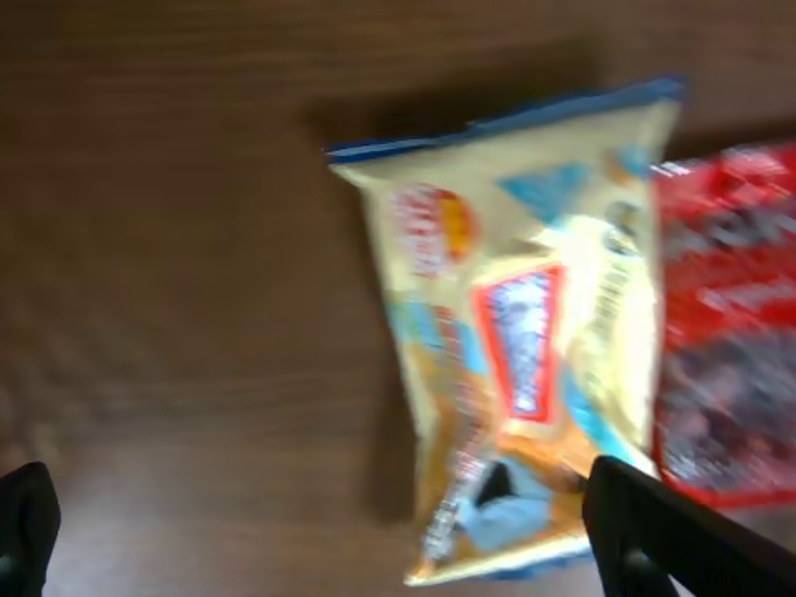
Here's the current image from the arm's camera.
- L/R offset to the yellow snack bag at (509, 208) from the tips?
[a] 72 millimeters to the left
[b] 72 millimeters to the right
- b
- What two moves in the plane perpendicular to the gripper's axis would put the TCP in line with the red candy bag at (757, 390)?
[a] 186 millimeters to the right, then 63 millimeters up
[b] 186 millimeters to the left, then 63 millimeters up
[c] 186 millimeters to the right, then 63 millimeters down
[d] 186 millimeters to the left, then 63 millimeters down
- c
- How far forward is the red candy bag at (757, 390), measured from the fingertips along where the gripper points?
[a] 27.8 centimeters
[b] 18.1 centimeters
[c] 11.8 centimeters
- c
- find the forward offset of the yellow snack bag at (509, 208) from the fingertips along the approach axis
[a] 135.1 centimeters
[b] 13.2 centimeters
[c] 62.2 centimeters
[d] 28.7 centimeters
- b
